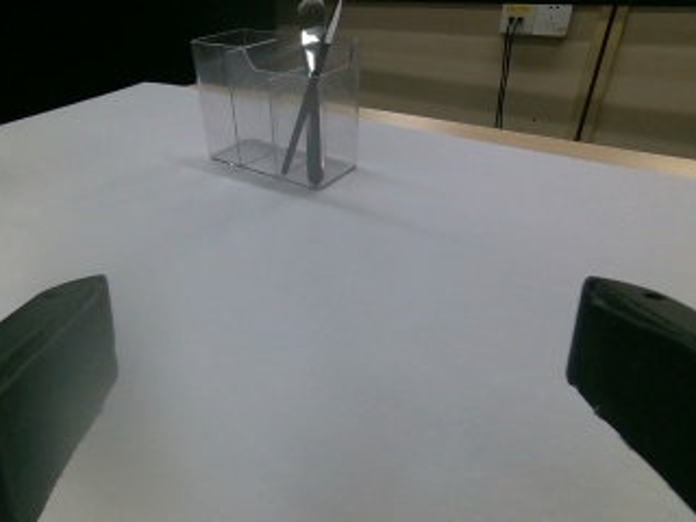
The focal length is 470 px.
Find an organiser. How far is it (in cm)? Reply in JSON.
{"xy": [277, 105], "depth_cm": 34.7}
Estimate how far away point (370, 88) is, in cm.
160.6
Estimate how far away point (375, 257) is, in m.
0.287
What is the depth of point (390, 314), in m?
0.242
